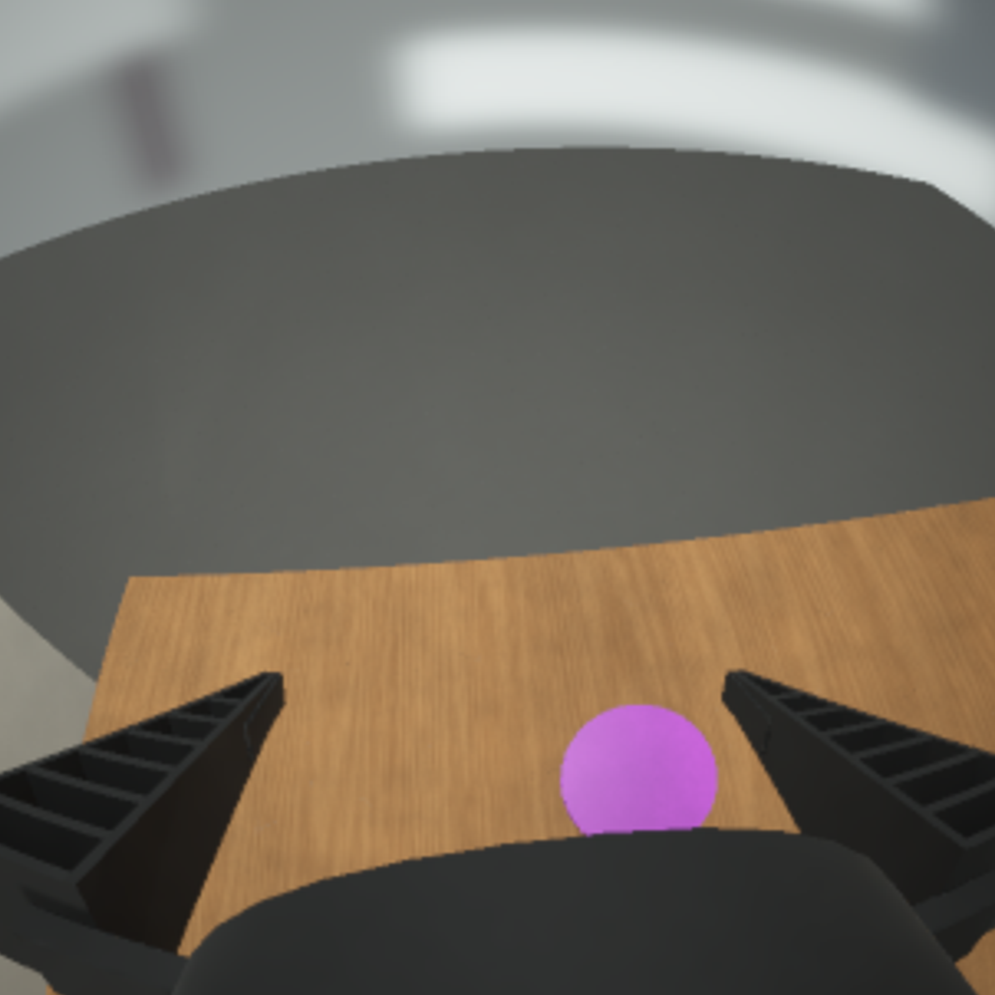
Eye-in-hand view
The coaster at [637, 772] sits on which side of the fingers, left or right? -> Right, as far as I can tell.
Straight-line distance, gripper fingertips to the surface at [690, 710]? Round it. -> Looks like 28 cm.
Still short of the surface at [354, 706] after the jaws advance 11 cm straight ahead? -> Yes.
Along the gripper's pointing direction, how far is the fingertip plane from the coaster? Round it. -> 17 cm more.
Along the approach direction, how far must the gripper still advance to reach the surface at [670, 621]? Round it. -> That'd be 26 cm.
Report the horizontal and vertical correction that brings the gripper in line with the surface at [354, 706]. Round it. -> Move 9 cm to the left and 14 cm down to align with the surface at [354, 706].
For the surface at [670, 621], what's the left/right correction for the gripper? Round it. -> For the surface at [670, 621]: 14 cm to the right.
